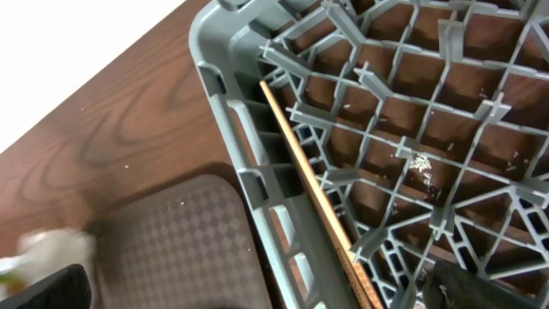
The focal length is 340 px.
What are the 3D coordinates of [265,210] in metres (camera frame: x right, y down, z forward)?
(-0.007, 0.042, 0.253)

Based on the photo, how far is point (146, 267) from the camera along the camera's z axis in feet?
1.432

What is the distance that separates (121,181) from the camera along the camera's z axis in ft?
1.525

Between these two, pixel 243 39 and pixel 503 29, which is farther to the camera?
pixel 243 39

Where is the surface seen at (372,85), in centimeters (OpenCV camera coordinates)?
(7.9, -5.6, 28.6)

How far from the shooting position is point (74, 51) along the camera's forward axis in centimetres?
43.3

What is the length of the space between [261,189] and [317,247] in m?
0.072

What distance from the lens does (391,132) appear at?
0.301m

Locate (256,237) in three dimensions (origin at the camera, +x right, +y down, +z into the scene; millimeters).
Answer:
(-20, 89, 363)

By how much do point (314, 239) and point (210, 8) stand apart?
0.207m

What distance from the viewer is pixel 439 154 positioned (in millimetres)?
280

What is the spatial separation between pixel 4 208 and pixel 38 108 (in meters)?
0.241

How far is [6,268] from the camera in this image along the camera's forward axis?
441mm

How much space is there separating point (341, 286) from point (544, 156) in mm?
176

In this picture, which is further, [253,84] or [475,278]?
[253,84]

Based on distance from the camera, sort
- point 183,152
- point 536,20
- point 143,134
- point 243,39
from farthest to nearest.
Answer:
point 143,134
point 183,152
point 243,39
point 536,20

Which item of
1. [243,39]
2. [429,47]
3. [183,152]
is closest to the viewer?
[429,47]

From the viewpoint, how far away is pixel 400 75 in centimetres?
29.7

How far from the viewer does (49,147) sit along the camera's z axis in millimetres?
550

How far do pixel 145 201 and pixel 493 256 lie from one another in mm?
376

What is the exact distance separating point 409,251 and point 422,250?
0.033 feet

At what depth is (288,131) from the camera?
1.055 feet

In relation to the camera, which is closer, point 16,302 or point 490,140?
point 16,302
